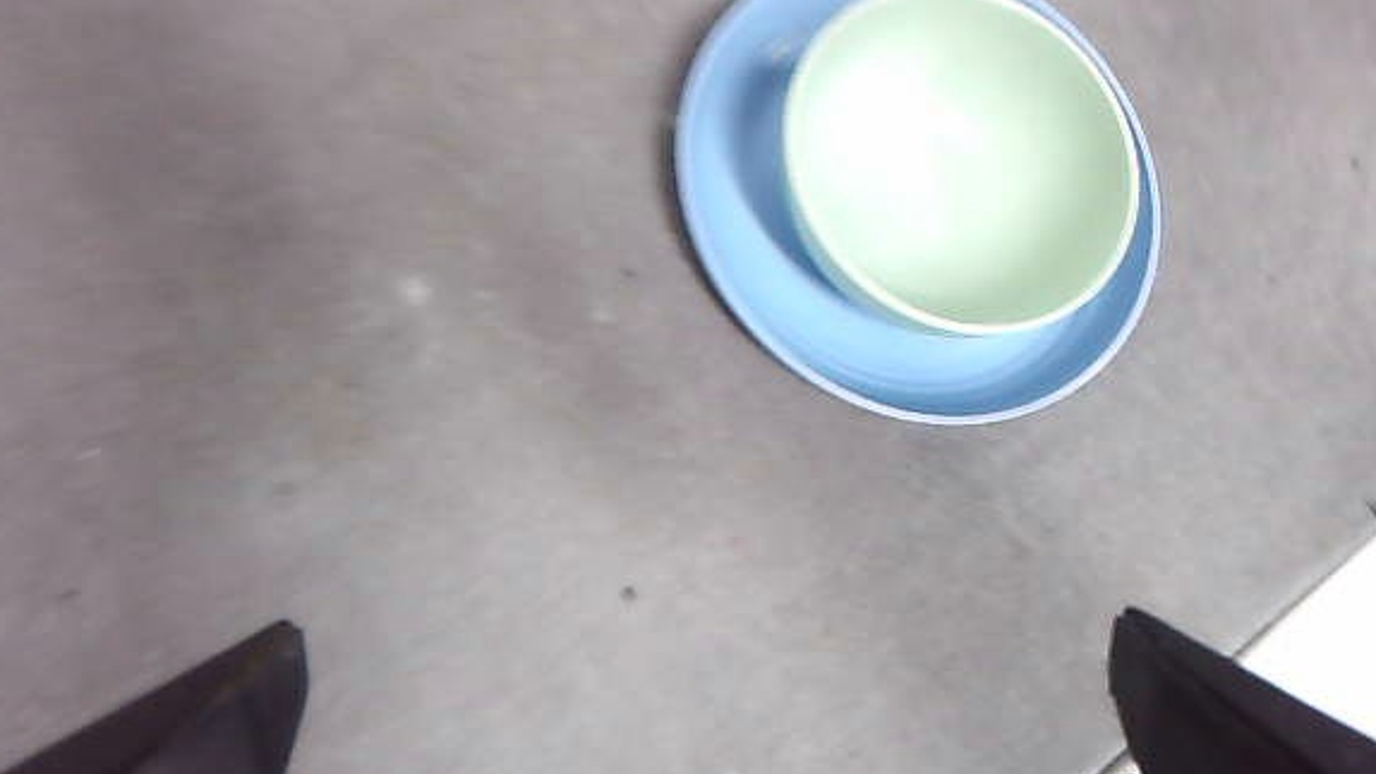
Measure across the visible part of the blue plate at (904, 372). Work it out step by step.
Real size ≈ 20.4 cm
Edge pixels: (737, 4), (1102, 368)
Size in pixels = √((1102 − 737)² + (368 − 4)²) = 515 px
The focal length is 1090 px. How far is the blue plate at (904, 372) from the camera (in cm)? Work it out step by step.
Distance = focal length × real size ÷ size in pixels = 1090 × 20.4 ÷ 515 = 43.2 cm
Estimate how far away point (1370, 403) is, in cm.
47.9
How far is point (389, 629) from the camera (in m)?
0.373
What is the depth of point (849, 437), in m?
0.425
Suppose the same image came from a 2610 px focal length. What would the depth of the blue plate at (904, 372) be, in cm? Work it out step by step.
Distance = focal length × real size ÷ size in pixels = 2610 × 20.4 ÷ 515 = 103.4 cm
